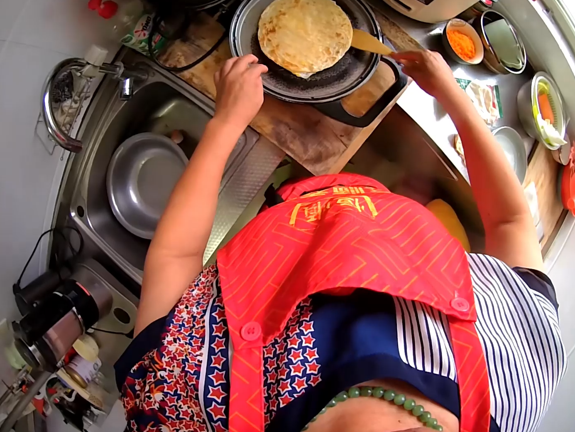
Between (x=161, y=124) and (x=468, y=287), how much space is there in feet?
2.845

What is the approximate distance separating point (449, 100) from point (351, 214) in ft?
0.895

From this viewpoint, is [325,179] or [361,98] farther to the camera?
[361,98]

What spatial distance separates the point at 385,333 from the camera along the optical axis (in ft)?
0.509

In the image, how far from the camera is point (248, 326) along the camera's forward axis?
0.606 ft

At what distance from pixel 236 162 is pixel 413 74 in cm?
41.3

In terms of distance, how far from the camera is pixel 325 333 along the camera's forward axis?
16.9 centimetres

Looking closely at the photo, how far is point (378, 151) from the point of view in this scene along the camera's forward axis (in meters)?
1.330

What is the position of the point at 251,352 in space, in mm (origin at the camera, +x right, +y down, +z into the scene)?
(-27, 101, 169)

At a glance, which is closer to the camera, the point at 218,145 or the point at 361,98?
the point at 218,145

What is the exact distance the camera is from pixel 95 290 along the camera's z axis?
1.848 feet

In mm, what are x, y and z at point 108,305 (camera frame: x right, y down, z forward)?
(-559, 285, 620)

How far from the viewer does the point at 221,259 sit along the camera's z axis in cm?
26.2

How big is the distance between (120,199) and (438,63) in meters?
0.928

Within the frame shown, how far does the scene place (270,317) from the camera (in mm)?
189

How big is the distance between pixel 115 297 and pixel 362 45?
0.910 meters

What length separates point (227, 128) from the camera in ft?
1.157

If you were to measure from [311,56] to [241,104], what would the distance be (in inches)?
8.07

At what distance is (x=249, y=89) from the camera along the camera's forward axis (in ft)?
1.155

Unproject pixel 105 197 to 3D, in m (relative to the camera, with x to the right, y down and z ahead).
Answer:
(-0.622, -0.061, 0.710)
